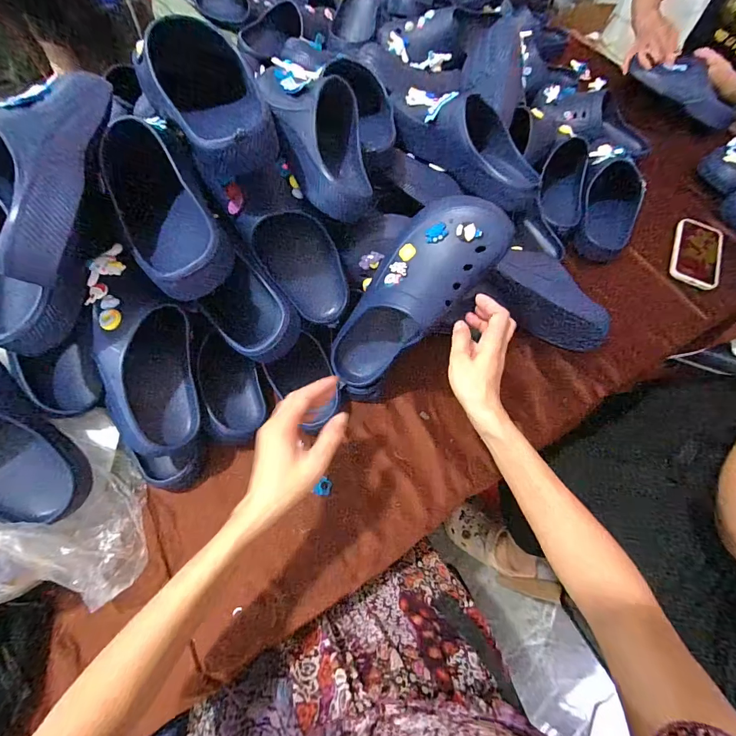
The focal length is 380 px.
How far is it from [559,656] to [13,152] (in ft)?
4.527

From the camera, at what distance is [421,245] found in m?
0.453

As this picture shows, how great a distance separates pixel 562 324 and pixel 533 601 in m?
0.829

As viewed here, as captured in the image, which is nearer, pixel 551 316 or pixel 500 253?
pixel 500 253

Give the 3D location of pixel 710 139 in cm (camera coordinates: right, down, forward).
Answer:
(90.3, -60.1, 101.2)

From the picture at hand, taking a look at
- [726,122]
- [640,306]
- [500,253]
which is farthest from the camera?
[726,122]

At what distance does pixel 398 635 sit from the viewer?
19.50 inches

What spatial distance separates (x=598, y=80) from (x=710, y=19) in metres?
0.451

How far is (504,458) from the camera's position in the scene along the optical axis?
16.08 inches

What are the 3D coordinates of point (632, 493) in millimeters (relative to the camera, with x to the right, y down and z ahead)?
(479, 227, 697)

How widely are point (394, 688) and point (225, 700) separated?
0.799 feet

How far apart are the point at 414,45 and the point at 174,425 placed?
3.003 feet

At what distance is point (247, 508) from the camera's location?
347 mm

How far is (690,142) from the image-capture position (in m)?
1.017

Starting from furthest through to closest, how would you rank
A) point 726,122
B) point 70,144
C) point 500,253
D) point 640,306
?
point 726,122 > point 640,306 > point 500,253 > point 70,144

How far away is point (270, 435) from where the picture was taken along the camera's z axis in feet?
1.218

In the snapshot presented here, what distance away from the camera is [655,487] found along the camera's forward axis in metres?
0.682

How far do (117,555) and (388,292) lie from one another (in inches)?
17.41

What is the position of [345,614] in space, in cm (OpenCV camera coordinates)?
(-3.2, 35.7, 55.6)

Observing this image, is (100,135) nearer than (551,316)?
Yes

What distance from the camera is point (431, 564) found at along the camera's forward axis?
59.8 cm

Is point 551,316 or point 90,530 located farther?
point 551,316

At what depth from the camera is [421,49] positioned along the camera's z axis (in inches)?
32.97
